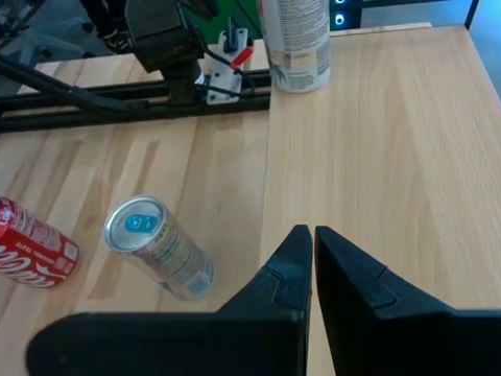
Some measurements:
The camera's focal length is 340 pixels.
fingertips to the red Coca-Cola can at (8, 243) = 279 millimeters to the left, 112 millimeters down, 188 millimeters forward
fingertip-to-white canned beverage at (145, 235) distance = 203 millimeters
